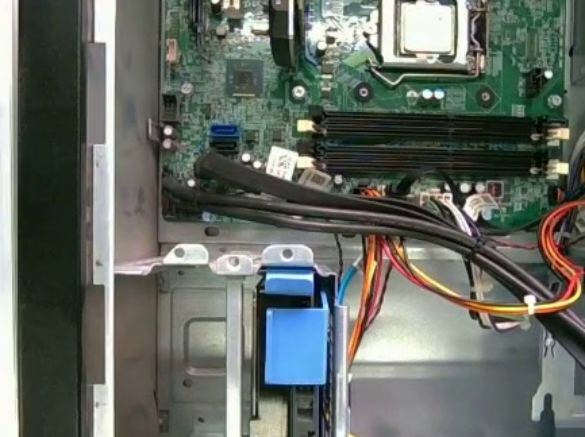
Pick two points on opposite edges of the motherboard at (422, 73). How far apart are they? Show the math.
True size ≈ 24.5 cm
Opposite edges: (162, 69), (563, 76)
Apparent size = √((563 - 162)² + (76 - 69)²) = 401 px
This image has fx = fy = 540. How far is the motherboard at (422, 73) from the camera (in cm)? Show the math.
Depth = focal length × true size / apparent size = 540 × 24.5 / 401 = 33.0 cm
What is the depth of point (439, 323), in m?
0.346
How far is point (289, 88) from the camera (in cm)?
32.0
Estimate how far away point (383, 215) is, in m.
0.258
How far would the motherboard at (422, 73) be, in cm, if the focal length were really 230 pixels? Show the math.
Depth = focal length × true size / apparent size = 230 × 24.5 / 401 = 14.1 cm
